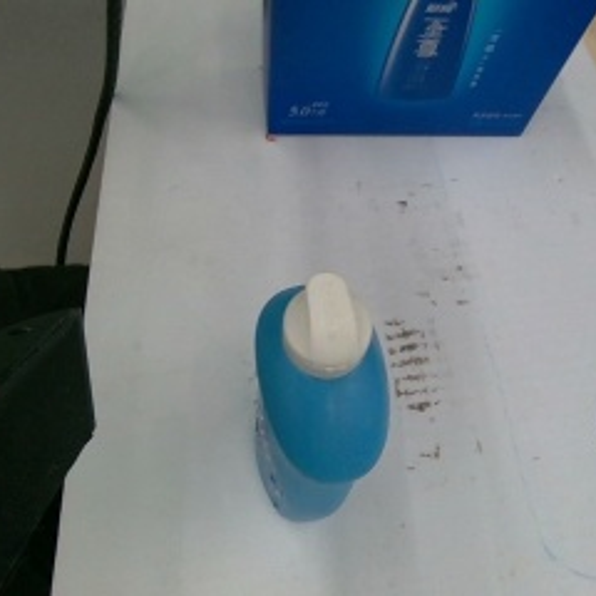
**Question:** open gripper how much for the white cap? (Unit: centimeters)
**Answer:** 3.2 centimetres

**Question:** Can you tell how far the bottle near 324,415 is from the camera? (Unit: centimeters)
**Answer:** 20.3 centimetres

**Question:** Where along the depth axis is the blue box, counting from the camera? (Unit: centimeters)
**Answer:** 43.8 centimetres

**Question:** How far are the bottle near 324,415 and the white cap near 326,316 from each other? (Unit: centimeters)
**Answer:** 4.1 centimetres

